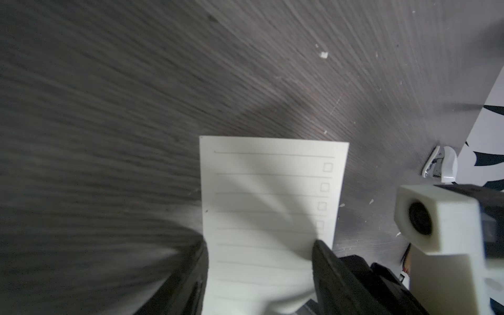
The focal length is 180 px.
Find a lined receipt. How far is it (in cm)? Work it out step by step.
Pixel: (269, 196)
Edge pixels: (202, 225), (335, 225)
Apparent size = 335 - 202 = 133 px
Real size ≈ 6.9 cm
Depth = focal length × real size / apparent size = 180 × 6.9 / 133 = 9.3 cm
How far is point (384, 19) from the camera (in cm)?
11.2
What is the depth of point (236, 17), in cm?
6.5
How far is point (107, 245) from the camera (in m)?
0.064
